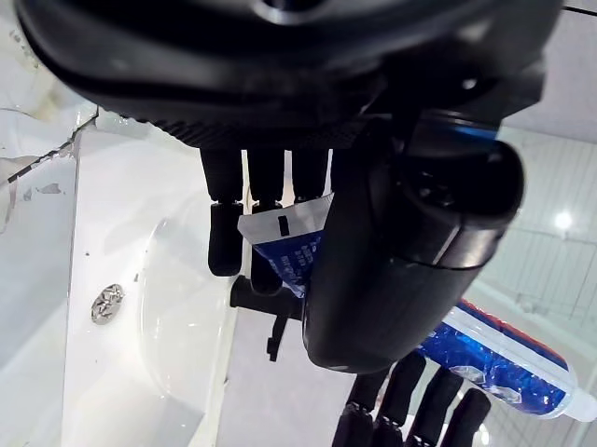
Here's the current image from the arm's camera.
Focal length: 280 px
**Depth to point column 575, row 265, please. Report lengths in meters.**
0.868 meters

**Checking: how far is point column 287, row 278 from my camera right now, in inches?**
4.7 inches

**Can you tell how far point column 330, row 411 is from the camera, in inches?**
24.5 inches

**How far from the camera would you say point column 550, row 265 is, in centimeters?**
88.1 centimeters

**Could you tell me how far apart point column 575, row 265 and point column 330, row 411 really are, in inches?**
33.0 inches

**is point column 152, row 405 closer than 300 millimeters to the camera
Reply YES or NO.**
NO

